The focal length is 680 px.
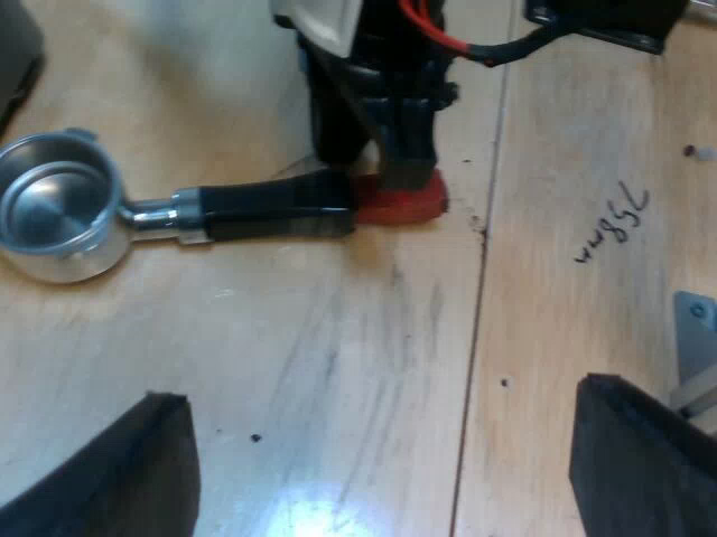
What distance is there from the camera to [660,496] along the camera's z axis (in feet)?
0.291

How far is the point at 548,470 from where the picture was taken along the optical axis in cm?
29.8

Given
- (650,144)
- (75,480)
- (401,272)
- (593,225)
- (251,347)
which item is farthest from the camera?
(650,144)

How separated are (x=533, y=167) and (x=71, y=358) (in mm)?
256

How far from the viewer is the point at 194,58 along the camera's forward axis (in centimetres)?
38.2

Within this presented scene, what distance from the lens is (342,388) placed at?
0.990 feet

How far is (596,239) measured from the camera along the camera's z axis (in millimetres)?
362

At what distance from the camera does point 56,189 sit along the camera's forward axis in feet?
1.010

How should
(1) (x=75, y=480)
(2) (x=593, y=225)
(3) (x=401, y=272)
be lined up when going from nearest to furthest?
(1) (x=75, y=480) < (3) (x=401, y=272) < (2) (x=593, y=225)

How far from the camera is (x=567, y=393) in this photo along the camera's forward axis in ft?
1.040

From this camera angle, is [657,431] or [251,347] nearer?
[657,431]

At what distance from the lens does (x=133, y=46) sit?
1.246 feet

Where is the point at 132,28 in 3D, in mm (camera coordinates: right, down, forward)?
(-132, -145, 386)

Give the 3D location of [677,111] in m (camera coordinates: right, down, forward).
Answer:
(0.189, -0.107, 0.419)

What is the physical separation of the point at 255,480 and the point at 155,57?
0.787 ft

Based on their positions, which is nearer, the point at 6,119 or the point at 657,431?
the point at 657,431

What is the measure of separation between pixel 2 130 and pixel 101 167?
0.077 metres

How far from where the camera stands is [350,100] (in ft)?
0.875

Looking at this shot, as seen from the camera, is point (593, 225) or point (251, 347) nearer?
point (251, 347)

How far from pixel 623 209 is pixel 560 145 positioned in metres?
0.051

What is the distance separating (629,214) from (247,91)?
22.0 centimetres

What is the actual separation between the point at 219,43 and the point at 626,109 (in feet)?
0.802

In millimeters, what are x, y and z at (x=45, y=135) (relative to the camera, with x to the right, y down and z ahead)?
(-140, -65, 299)
